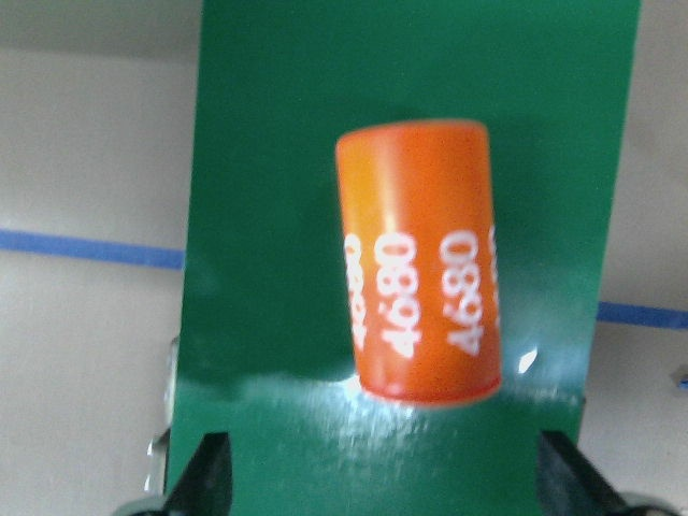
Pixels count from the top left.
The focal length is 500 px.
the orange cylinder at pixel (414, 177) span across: 4.5 cm
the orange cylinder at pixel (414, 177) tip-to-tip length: 8.1 cm
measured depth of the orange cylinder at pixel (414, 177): 13.9 cm
